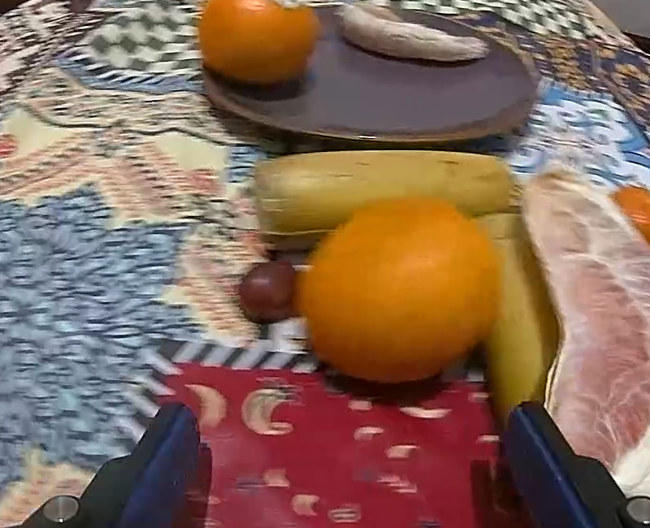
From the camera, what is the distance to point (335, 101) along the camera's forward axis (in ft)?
0.838

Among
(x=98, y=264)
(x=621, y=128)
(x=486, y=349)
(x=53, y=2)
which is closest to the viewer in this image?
(x=486, y=349)

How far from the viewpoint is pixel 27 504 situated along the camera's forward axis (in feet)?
0.385

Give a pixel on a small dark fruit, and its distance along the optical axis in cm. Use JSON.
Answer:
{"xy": [266, 287], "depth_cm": 17.0}

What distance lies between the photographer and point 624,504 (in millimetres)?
67

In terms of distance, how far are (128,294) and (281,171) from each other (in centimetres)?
7.2

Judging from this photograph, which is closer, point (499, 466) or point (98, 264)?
point (499, 466)

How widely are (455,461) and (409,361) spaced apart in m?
0.035

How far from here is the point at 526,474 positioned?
0.094 metres

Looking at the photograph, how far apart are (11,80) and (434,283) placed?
0.288m

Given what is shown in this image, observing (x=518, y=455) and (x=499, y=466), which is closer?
(x=518, y=455)

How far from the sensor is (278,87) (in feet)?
0.860

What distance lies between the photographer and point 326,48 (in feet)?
0.980

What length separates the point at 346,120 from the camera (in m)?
0.239

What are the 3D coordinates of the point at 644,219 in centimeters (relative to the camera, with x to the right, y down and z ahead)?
(13.7, -2.0, 18.2)

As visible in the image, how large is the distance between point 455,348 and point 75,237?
149 millimetres

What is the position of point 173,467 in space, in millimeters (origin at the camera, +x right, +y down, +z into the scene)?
(-32, 42, 94)

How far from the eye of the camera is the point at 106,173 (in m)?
0.209

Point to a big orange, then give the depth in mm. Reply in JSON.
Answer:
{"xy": [399, 287], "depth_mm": 134}
